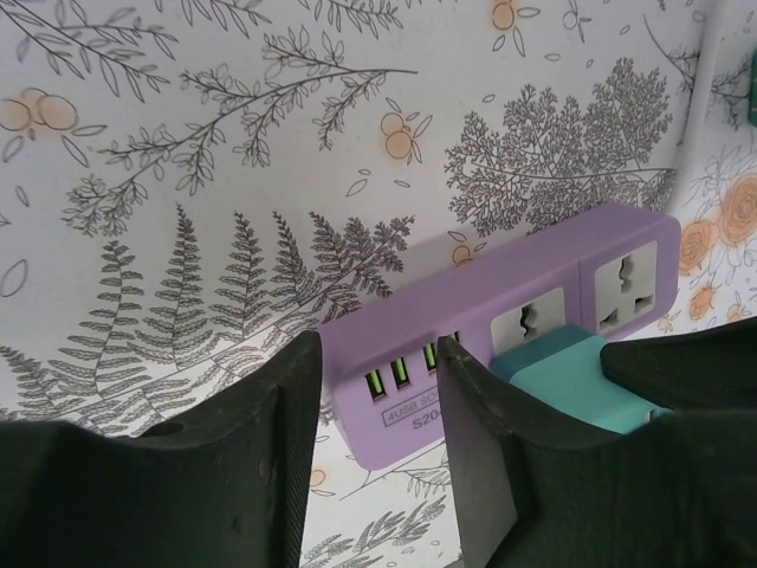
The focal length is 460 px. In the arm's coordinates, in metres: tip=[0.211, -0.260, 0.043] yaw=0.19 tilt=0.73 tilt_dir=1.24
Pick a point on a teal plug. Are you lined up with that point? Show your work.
Teal plug: at (556, 378)
Going straight down, the gripper lands at: (361, 329)
Offset right in the picture: about 0.055 m
Offset up in the picture: about -0.014 m
Picture right, in the arm's axes = (cos(yaw), sin(yaw)) = (cos(0.19), sin(0.19)) = (0.982, 0.189)
Picture up, in the arm's axes = (-sin(yaw), cos(yaw)) = (-0.189, 0.982)
Move = offset right * picture right + offset up * picture up = 0.055 * (0.982, 0.189) + (-0.014) * (-0.189, 0.982) = (0.057, -0.003) m
Target = tip + move = (0.211, -0.260) + (0.057, -0.003) = (0.268, -0.263) m
Distance to move = sqrt(0.057^2 + (-0.003)^2) = 0.057 m
Lined up (within 0.02 m)? 0.057 >= 0.02, so no
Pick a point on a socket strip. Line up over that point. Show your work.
Socket strip: at (522, 296)
Going straight down, the gripper lands at: (361, 329)
Offset right in the picture: about 0.059 m
Offset up in the picture: about 0.008 m
Picture right, in the arm's axes = (cos(yaw), sin(yaw)) = (cos(0.19), sin(0.19)) = (0.982, 0.189)
Picture up, in the arm's axes = (-sin(yaw), cos(yaw)) = (-0.189, 0.982)
Move = offset right * picture right + offset up * picture up = 0.059 * (0.982, 0.189) + 0.008 * (-0.189, 0.982) = (0.056, 0.019) m
Target = tip + move = (0.211, -0.260) + (0.056, 0.019) = (0.267, -0.241) m
Distance to move = sqrt(0.056^2 + 0.019^2) = 0.059 m
Lined up already (within 0.02 m)? 0.059 >= 0.02, so no
